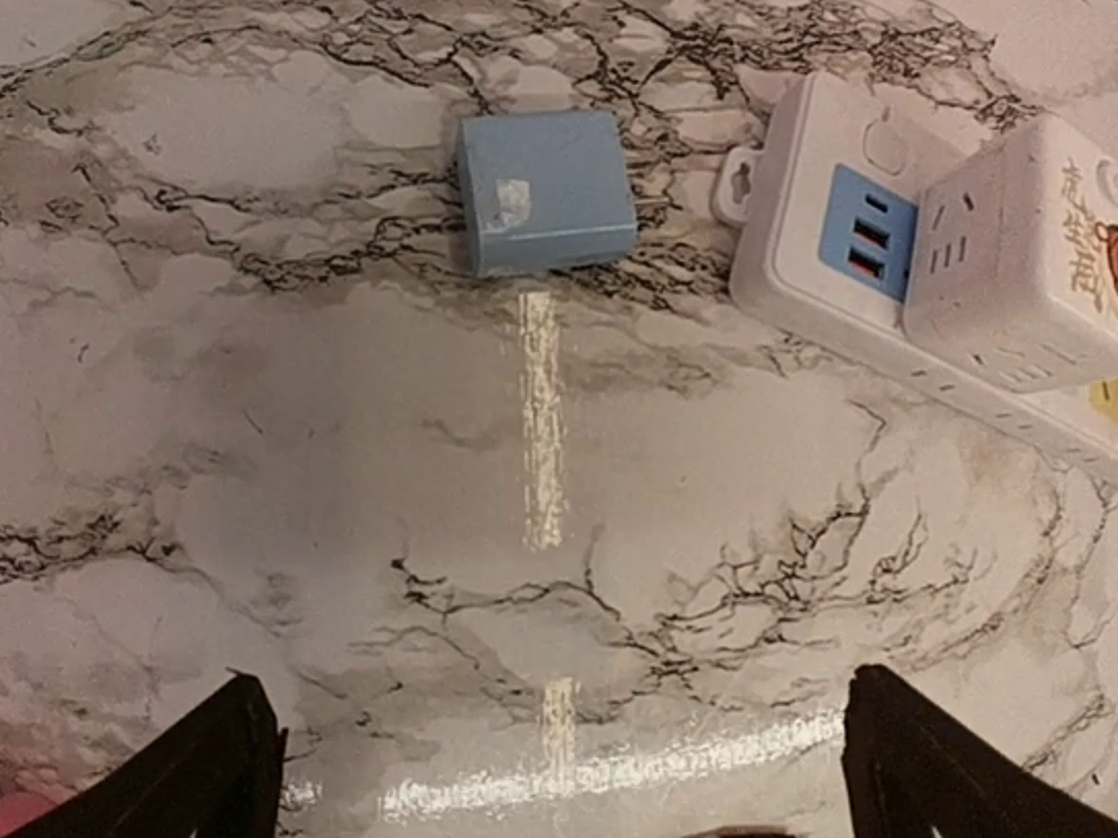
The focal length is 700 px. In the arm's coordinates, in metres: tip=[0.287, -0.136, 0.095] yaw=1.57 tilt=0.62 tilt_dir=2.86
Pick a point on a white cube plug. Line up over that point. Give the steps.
White cube plug: at (1038, 256)
Where the gripper would land: (498, 605)
Error right in the image ≈ 0.111 m
Error up in the image ≈ 0.079 m
Image right, in the arm's axes = (cos(yaw), sin(yaw)) = (cos(1.57), sin(1.57)) = (0.001, 1.000)
Image up, in the arm's axes = (-sin(yaw), cos(yaw)) = (-1.000, 0.001)
Move = error right × image right + error up × image up = 0.111 × (0.001, 1.000) + 0.079 × (-1.000, 0.001) = (-0.079, 0.111) m
New position = tip + move = (0.287, -0.136) + (-0.079, 0.111) = (0.208, -0.025) m
Length of the move = √((-0.079)² + 0.111²) = 0.136 m
Lined up already (within 0.02 m)? 0.136 ≥ 0.02, so no
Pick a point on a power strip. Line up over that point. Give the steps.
Power strip: at (832, 132)
Where the gripper would land: (498, 605)
Error right in the image ≈ 0.096 m
Error up in the image ≈ 0.133 m
Image right, in the arm's axes = (cos(yaw), sin(yaw)) = (cos(1.57), sin(1.57)) = (0.001, 1.000)
Image up, in the arm's axes = (-sin(yaw), cos(yaw)) = (-1.000, 0.001)
Move = error right × image right + error up × image up = 0.096 × (0.001, 1.000) + 0.133 × (-1.000, 0.001) = (-0.133, 0.096) m
New position = tip + move = (0.287, -0.136) + (-0.133, 0.096) = (0.154, -0.040) m
Length of the move = √((-0.133)² + 0.096²) = 0.164 m
Lined up already (within 0.02 m)? 0.164 ≥ 0.02, so no
